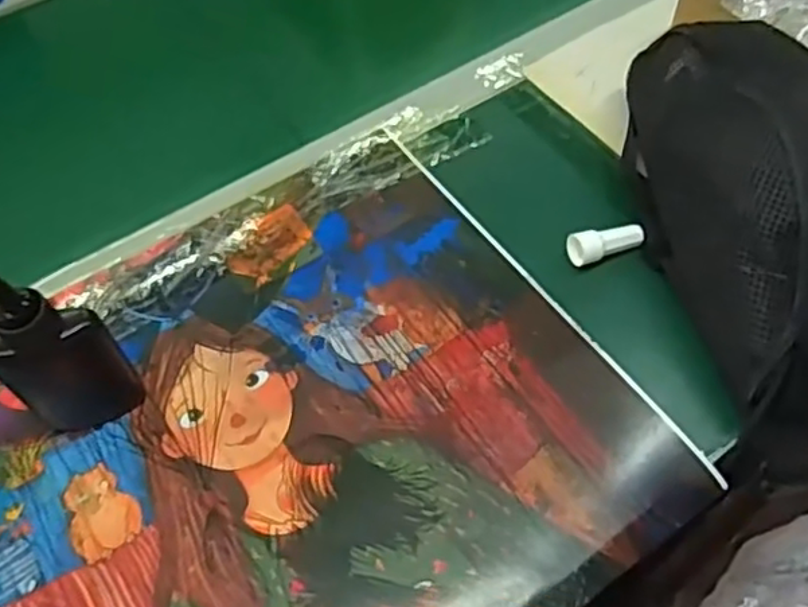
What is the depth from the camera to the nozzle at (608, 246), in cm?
50.3
